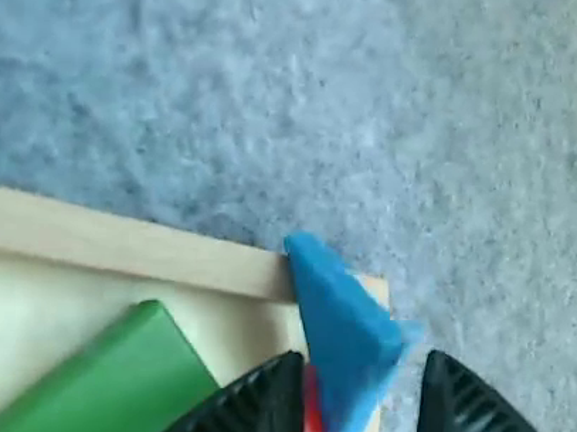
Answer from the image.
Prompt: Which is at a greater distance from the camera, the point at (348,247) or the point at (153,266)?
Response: The point at (348,247)

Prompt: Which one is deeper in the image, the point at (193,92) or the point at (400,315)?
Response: The point at (400,315)

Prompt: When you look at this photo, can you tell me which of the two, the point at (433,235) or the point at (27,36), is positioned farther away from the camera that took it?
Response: The point at (433,235)

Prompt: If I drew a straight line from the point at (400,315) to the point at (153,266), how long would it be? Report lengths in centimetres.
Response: 7.7 centimeters

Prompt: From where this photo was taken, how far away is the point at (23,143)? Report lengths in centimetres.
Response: 11.3 centimeters

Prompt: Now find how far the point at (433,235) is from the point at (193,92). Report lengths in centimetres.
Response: 8.2 centimeters

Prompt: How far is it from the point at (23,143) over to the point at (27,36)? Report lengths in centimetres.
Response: 1.9 centimeters

